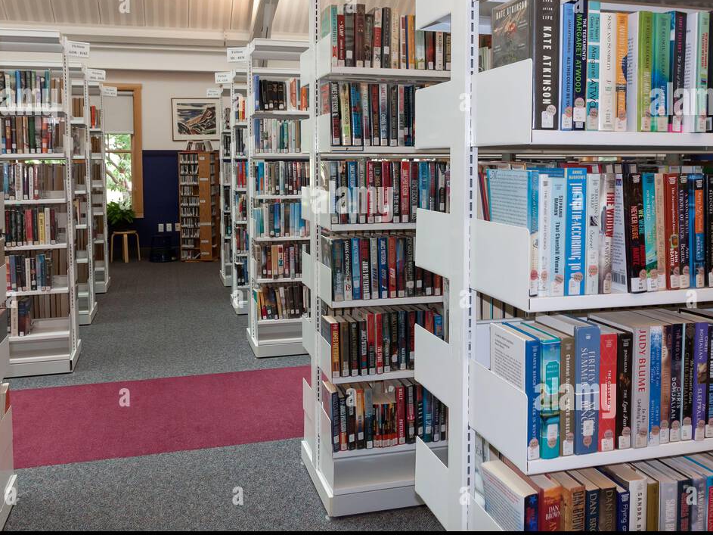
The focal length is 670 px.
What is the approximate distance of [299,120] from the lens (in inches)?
223

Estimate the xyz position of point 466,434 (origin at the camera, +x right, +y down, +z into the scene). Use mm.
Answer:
(282, 428, 1742)

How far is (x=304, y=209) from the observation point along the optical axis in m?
3.63

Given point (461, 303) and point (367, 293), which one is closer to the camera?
point (461, 303)

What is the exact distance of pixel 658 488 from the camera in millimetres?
1661

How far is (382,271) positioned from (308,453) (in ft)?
3.40

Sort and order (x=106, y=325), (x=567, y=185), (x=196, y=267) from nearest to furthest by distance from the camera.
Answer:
(x=567, y=185)
(x=106, y=325)
(x=196, y=267)

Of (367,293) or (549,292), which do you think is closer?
(549,292)

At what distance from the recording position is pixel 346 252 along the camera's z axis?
3.02 metres

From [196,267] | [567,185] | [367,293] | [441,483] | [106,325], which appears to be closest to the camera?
[567,185]

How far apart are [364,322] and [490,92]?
165cm

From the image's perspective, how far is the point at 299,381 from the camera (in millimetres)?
4790

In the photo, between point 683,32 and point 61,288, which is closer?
point 683,32

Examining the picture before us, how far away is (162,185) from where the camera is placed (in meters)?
11.1

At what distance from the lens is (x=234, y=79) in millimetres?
6427

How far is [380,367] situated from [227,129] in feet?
19.6

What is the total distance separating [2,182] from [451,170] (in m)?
4.02

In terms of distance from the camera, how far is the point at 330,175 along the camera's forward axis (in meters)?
2.98

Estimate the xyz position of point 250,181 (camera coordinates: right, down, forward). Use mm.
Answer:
(-870, -704, 5464)

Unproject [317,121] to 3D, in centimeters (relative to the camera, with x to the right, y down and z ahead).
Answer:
(-18, -68, 309)

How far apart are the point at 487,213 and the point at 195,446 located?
8.65ft

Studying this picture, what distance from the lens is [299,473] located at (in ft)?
11.1
